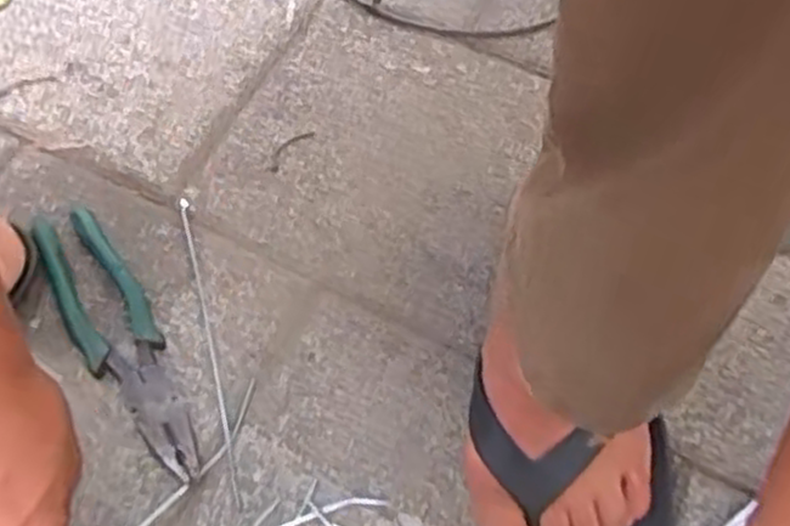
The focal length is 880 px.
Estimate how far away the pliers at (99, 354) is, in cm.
56.3
